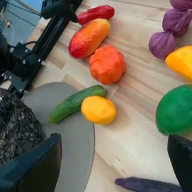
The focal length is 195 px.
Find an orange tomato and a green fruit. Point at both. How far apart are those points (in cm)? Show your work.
Orange tomato: pixel (107, 63), depth ≈ 37.6 cm
Green fruit: pixel (182, 110), depth ≈ 26.1 cm
Offset across the image ≈ 13.1 cm
Depth offset = 37.6 - 26.1 = 11.5 cm
Total distance = sqrt(offset across the image^2 + depth offset^2) = sqrt(13.1^2 + 11.5^2) = 17.4 cm
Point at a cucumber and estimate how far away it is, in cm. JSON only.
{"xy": [74, 102], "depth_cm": 43.0}
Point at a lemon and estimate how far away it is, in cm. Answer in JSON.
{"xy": [98, 110], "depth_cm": 36.2}
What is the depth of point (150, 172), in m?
0.319
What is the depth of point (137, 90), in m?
0.382
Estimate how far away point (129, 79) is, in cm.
40.1
